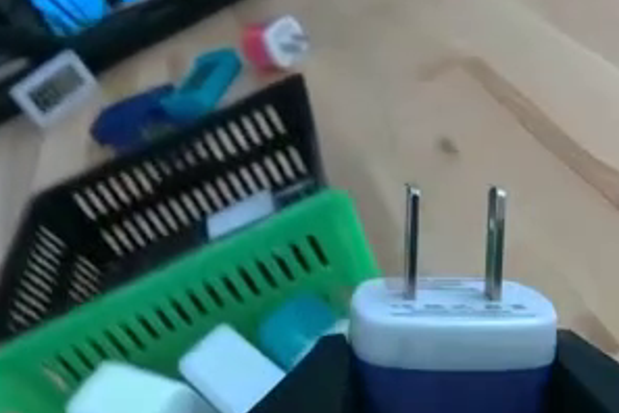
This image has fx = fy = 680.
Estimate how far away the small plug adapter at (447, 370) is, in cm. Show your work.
Actual size: about 2.7 cm
Opposite edges: (355, 370), (551, 370)
Size in the image = 551 - 355 = 196 px
Depth = focal length * actual size / size in the image = 680 * 2.7 / 196 = 9.4 cm
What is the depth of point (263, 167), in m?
0.352
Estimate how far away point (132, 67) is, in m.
0.600
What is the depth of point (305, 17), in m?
0.533
